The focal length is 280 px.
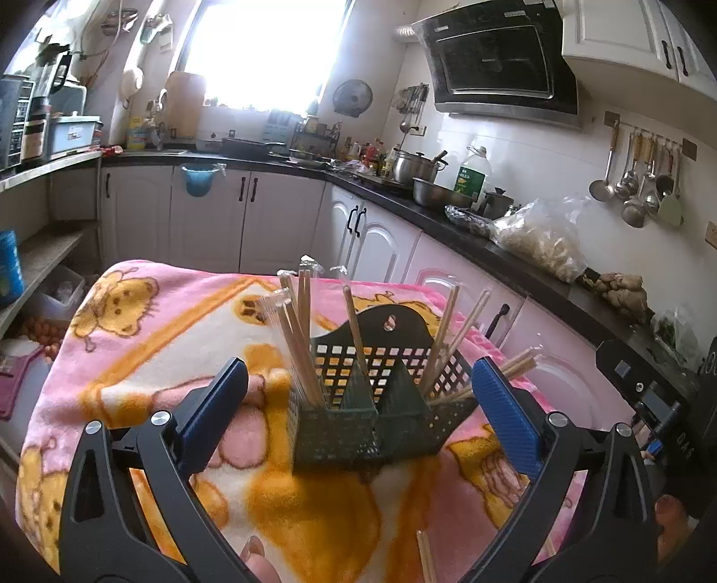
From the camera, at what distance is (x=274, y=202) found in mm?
1352

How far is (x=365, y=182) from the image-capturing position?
1204 millimetres

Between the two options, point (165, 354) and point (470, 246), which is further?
point (470, 246)

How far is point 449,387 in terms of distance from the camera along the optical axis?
0.899 ft

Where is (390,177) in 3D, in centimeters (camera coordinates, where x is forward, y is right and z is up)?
(140.6, 17.6, 58.3)

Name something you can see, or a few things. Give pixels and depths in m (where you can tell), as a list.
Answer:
- blanket [157,341]: 0.311 m
- basket [376,404]

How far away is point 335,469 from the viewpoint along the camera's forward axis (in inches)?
9.16

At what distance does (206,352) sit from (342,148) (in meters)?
1.80

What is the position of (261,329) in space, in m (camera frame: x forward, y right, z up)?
(0.411, -0.152, -0.067)

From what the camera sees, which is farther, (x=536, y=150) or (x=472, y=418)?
(x=536, y=150)

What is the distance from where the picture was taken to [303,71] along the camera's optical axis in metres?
1.51

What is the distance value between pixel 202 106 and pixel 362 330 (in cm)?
189.3

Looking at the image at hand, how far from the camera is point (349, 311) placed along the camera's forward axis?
0.23m

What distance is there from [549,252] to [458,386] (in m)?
0.48

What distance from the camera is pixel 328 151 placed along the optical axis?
176.9cm

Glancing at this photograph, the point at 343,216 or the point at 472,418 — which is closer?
the point at 472,418

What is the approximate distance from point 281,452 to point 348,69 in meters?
2.20

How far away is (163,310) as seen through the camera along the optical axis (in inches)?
14.66
